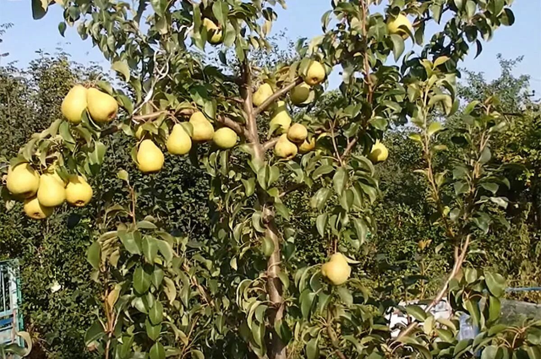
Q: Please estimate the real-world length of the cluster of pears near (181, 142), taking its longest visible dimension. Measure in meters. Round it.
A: close to 0.2 m
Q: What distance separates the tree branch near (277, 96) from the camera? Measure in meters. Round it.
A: Approximately 2.7 m.
